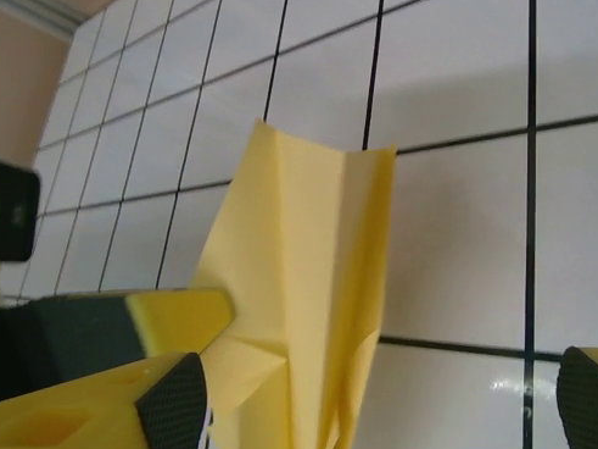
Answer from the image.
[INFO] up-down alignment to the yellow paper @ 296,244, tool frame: Down by 34 mm.
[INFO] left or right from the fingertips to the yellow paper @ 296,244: Left.
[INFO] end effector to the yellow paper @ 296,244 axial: 103 mm.
